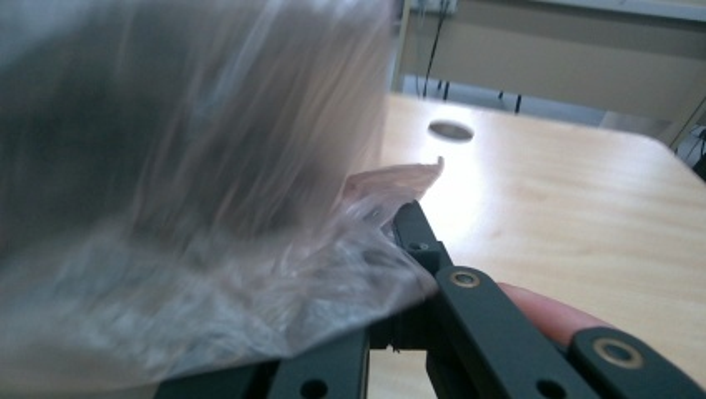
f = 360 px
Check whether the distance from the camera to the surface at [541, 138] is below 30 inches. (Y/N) Y
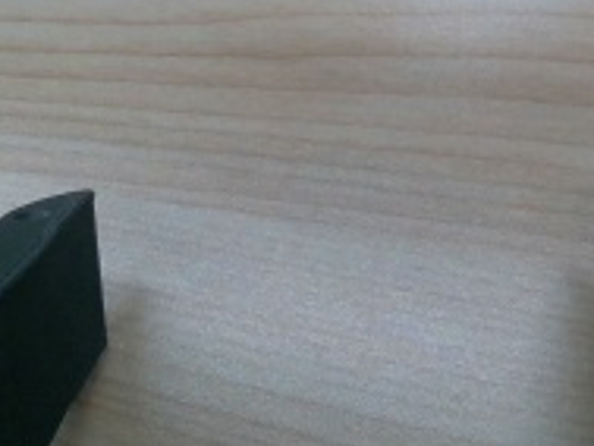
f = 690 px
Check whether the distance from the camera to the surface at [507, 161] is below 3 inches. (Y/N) N
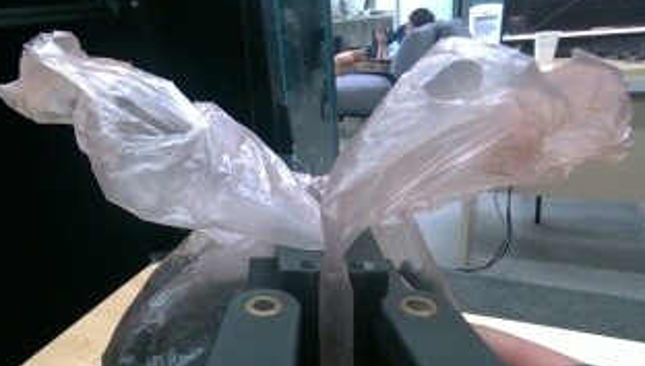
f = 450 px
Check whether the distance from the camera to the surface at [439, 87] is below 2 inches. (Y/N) N
